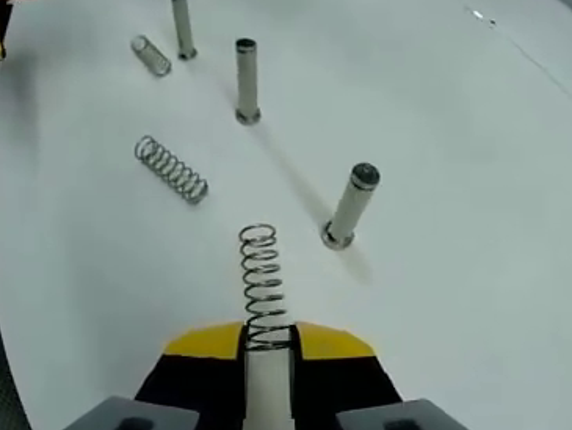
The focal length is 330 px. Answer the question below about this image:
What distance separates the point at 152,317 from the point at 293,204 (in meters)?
0.096

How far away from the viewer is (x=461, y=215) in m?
0.187

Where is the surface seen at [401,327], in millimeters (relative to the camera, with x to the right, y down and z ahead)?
(59, 57, 154)

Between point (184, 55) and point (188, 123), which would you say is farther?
point (184, 55)

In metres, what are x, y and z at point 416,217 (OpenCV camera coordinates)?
(0.076, 0.003, 0.185)

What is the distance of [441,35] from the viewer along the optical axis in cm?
29.8

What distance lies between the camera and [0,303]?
0.455ft

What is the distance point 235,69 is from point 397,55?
0.483 ft

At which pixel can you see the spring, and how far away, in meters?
[260, 269], 0.165 meters

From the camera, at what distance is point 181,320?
5.86 inches

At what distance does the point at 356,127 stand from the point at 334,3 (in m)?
0.194

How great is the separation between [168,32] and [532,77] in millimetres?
403

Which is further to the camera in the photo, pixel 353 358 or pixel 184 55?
pixel 184 55

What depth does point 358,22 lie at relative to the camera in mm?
290

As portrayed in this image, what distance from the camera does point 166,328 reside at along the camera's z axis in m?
0.146

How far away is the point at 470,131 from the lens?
225 millimetres

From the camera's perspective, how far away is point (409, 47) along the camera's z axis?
0.276m
